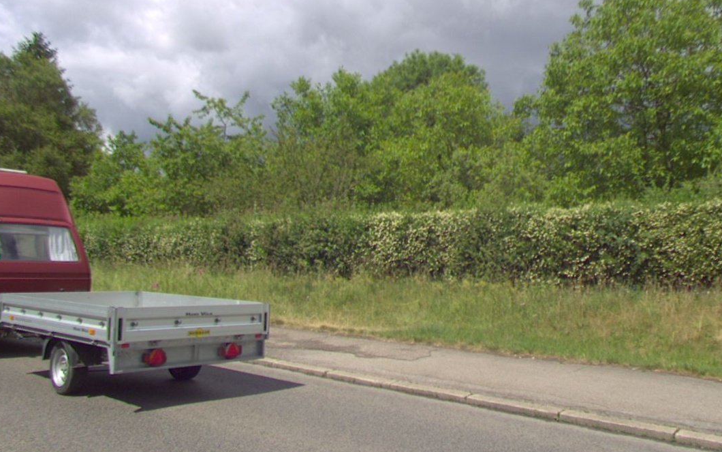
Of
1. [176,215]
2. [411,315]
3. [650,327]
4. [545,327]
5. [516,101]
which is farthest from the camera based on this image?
[176,215]

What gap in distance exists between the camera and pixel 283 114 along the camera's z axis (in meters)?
27.9

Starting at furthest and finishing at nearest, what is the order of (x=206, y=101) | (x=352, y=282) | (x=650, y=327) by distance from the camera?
(x=206, y=101) > (x=352, y=282) > (x=650, y=327)

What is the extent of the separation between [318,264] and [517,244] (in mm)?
5274

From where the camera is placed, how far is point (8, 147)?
33.5 m

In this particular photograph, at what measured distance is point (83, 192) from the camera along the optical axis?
362 inches

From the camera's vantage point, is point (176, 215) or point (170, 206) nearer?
point (176, 215)

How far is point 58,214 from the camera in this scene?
8.80 metres

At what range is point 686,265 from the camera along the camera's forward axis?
1112 cm

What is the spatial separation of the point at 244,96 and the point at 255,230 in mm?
9171

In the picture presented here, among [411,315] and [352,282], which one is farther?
[352,282]

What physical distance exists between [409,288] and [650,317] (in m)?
5.05

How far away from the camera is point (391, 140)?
25.7 m

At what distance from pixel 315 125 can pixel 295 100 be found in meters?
1.30

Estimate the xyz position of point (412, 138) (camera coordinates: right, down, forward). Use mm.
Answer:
(2077, -3412, 27374)

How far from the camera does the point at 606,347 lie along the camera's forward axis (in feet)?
33.4

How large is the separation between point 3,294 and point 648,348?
8631mm

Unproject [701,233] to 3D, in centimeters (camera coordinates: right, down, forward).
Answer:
(560, 12, 1099)

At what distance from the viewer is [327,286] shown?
15626mm

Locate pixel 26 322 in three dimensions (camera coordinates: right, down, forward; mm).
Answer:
(-3951, 1106, 8199)

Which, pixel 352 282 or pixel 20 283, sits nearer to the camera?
pixel 20 283

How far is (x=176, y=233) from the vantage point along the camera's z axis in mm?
20960

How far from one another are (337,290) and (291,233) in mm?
2611
